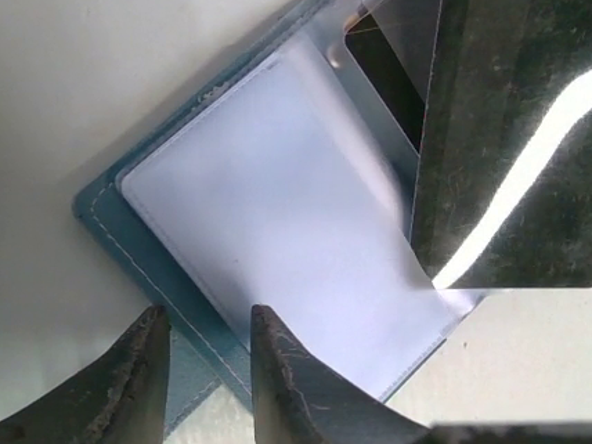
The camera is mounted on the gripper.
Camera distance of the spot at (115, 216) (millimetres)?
140 millimetres
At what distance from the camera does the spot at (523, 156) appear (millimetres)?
156 millimetres
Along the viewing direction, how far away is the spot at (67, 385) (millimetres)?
90 millimetres
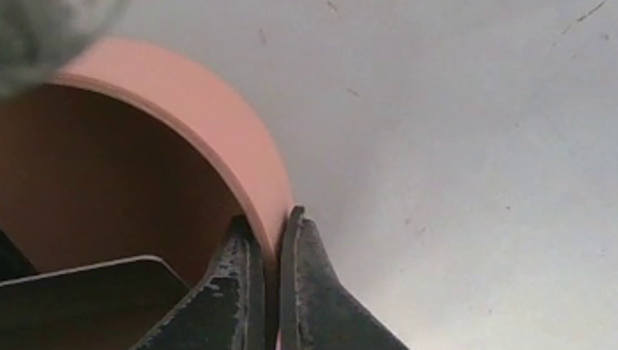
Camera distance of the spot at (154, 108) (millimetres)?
148 millimetres
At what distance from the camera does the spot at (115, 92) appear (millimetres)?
151 millimetres
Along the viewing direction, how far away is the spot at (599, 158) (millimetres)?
174 millimetres
